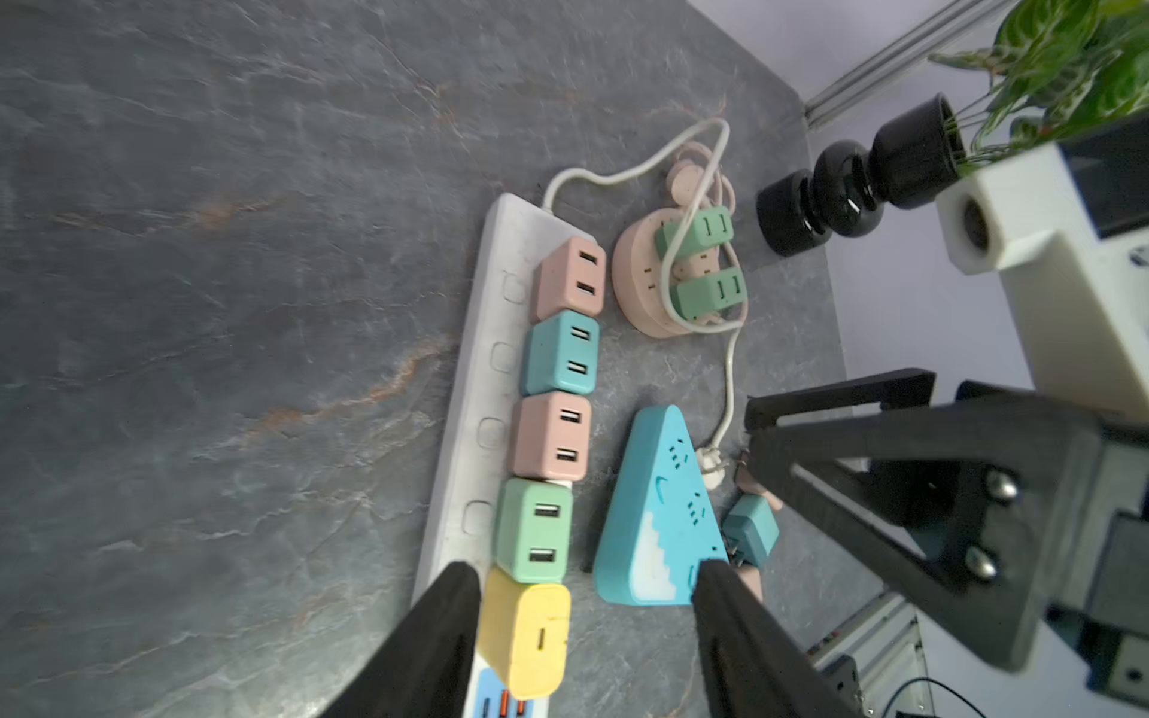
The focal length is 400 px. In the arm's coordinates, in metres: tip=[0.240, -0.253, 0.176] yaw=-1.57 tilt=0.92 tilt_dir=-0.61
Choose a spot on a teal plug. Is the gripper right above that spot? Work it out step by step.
Teal plug: pixel (532, 525)
Going straight down, the gripper lands at: (402, 514)
Offset right in the picture ≈ 0.038 m
Offset up in the picture ≈ 0.000 m
Picture right, in the arm's axes = (cos(yaw), sin(yaw)) = (cos(-1.57), sin(-1.57)) = (0.001, -1.000)
Picture up, in the arm's axes = (-sin(yaw), cos(yaw)) = (1.000, 0.001)
Move = offset right × picture right + offset up × picture up = 0.038 × (0.001, -1.000) + 0.000 × (1.000, 0.001) = (0.000, -0.038) m
Target = tip + move = (0.240, -0.253) + (0.000, -0.038) = (0.240, -0.291) m
Distance to move = √(0.000² + (-0.038)²) = 0.038 m
Lined up (within 0.02 m)? 0.038 ≥ 0.02, so no
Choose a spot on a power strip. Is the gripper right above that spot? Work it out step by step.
Power strip: pixel (524, 233)
Going straight down, the gripper lands at: (402, 514)
Offset right in the picture ≈ 0.049 m
Offset up in the picture ≈ 0.160 m
Picture right, in the arm's axes = (cos(yaw), sin(yaw)) = (cos(-1.57), sin(-1.57)) = (0.001, -1.000)
Picture up, in the arm's axes = (-sin(yaw), cos(yaw)) = (1.000, 0.001)
Move = offset right × picture right + offset up × picture up = 0.049 × (0.001, -1.000) + 0.160 × (1.000, 0.001) = (0.160, -0.049) m
Target = tip + move = (0.240, -0.253) + (0.160, -0.049) = (0.400, -0.302) m
Distance to move = √(0.160² + (-0.049)²) = 0.167 m
Lined up (within 0.02 m)? 0.167 ≥ 0.02, so no
